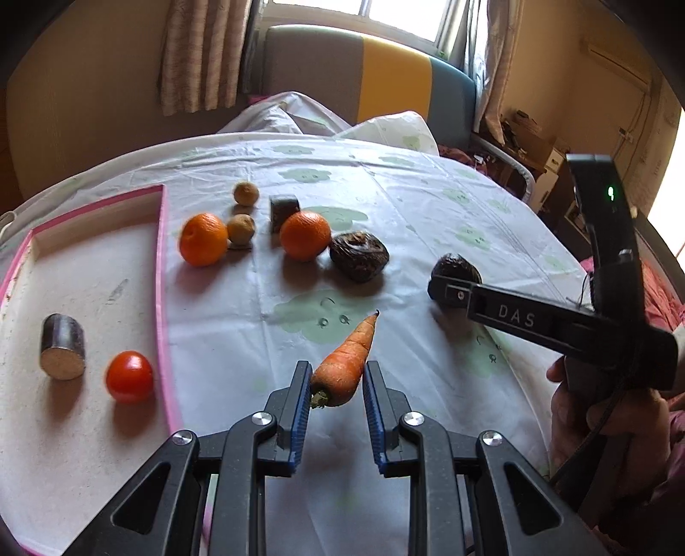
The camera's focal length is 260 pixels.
the dark wrinkly fruit at [358, 256] depth estimate: 190 mm
farther one between the tablecloth at [428, 214] and the carrot at [346, 364]: The tablecloth
camera depth of the red tomato at [129, 377]: 95 mm
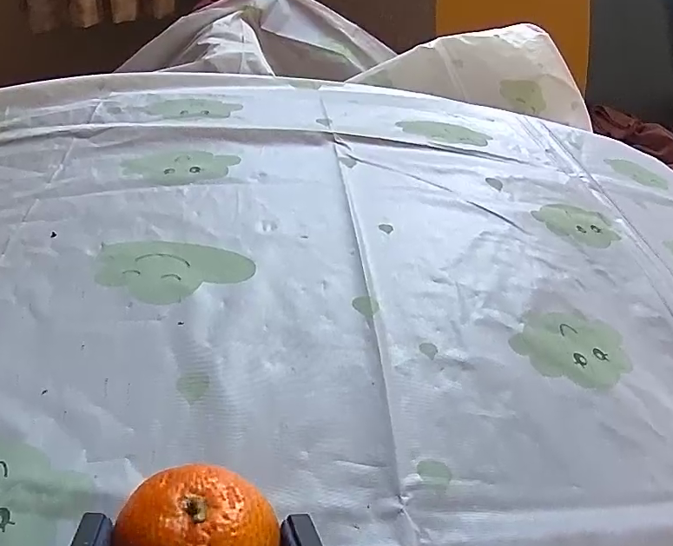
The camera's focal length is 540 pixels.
the spot at [209, 131] depth estimate: 337 mm
farther one between the spot at [612, 467] and the spot at [511, 367]: The spot at [511, 367]
camera depth of the spot at [416, 242]: 258 mm
